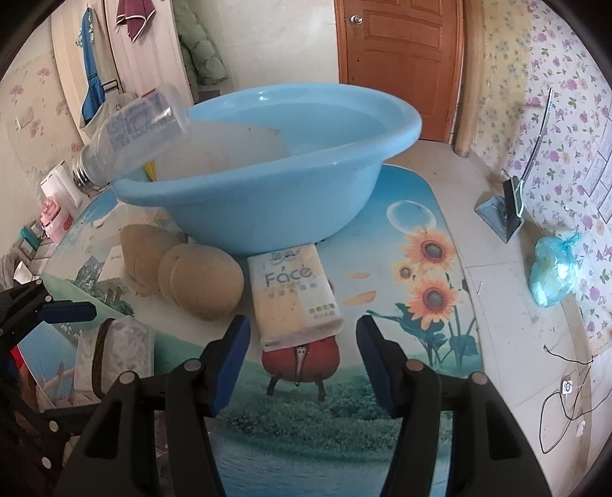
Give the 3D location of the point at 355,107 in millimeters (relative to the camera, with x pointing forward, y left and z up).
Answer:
(203, -54, 156)

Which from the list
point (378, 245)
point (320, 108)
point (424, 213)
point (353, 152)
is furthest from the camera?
point (320, 108)

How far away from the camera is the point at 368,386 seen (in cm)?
11.2

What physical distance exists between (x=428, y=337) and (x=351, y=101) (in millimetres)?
230

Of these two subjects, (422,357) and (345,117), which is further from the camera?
(345,117)

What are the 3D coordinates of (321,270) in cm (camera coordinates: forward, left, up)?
(13.9, -1.1, -0.7)

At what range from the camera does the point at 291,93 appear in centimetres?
23.0

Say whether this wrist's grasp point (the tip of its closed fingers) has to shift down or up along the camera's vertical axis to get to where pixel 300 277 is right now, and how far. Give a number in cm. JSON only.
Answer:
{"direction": "up", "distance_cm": 2.6}

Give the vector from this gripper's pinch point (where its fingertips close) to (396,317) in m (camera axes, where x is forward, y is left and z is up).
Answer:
(0.008, -0.058, -0.001)

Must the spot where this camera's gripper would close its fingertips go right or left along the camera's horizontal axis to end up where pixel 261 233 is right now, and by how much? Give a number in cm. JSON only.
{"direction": "left", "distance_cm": 2.6}

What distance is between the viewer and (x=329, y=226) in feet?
0.52

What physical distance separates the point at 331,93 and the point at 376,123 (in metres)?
0.08

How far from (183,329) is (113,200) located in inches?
12.29

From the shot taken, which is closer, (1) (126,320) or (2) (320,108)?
(1) (126,320)

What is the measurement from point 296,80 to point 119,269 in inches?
59.49

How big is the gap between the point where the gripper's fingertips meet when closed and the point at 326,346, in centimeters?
1.9

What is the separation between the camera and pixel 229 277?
12.2 cm

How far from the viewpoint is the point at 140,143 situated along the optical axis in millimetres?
92

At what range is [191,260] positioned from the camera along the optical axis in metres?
0.12

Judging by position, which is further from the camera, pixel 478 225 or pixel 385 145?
pixel 478 225

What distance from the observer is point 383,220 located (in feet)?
0.63

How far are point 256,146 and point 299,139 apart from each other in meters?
0.11

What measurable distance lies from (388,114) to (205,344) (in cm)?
22.6

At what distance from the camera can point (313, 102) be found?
8.97 inches

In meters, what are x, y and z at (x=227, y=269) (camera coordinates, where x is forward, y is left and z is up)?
(0.123, 0.041, -0.006)

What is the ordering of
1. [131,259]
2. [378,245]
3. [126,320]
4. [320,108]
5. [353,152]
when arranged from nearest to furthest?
1. [353,152]
2. [126,320]
3. [131,259]
4. [378,245]
5. [320,108]

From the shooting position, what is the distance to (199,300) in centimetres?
11.2
